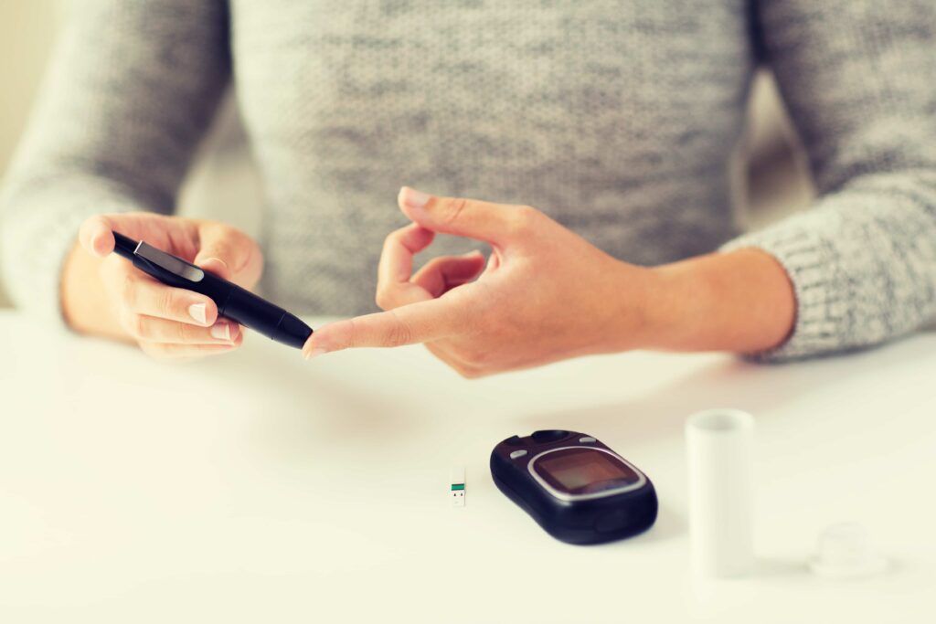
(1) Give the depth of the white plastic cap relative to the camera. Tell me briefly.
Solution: 18.5in, roughly.
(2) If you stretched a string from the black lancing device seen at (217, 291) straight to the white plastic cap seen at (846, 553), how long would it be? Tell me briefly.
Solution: Straight line: 11.9in.
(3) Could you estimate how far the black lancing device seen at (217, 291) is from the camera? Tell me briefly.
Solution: 22.8in, roughly.
